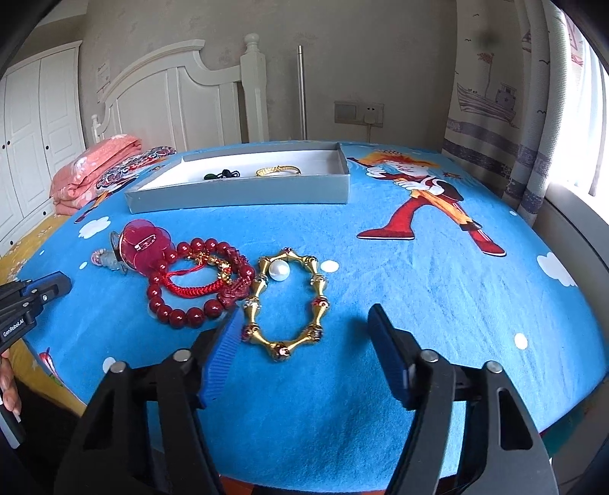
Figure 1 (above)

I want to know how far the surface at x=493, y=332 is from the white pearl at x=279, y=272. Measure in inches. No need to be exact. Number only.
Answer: 6
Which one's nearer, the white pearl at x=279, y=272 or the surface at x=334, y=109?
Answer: white pearl at x=279, y=272
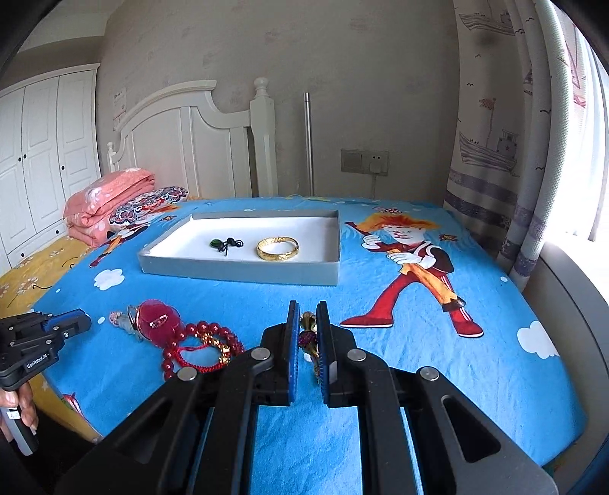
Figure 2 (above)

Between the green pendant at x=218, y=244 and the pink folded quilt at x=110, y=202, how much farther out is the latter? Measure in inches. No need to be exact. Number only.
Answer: 21
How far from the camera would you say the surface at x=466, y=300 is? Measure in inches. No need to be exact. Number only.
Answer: 9
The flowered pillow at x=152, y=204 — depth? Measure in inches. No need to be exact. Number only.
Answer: 29
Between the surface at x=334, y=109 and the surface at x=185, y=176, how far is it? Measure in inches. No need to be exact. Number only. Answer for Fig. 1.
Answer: 25
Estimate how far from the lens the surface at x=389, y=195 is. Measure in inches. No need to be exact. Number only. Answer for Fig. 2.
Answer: 32
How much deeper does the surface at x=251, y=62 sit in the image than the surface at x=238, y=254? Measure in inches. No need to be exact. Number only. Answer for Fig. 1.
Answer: 19
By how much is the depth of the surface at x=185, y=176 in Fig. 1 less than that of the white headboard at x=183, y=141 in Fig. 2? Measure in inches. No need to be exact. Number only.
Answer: 25
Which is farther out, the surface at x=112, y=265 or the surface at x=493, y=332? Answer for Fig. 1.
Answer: surface at x=112, y=265
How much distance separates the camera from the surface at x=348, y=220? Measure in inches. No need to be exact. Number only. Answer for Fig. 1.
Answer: 9
